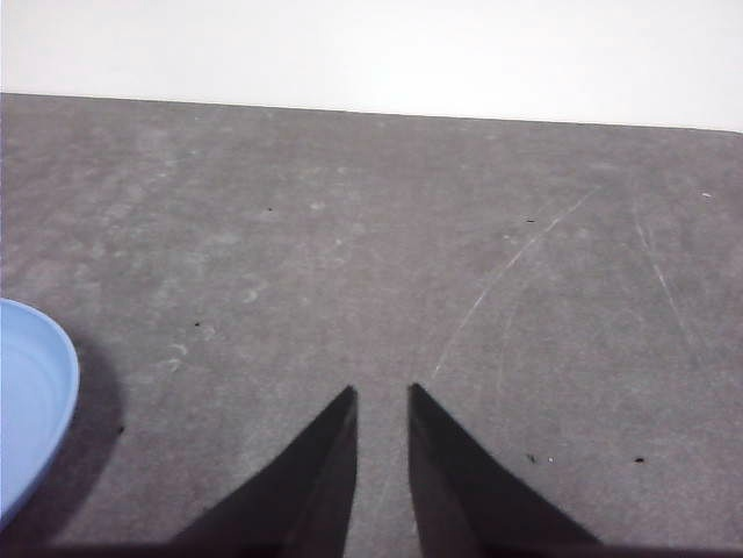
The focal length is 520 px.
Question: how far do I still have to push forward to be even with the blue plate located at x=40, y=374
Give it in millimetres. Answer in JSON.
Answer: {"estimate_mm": 123}

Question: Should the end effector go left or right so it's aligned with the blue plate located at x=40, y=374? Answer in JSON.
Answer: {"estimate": "left"}

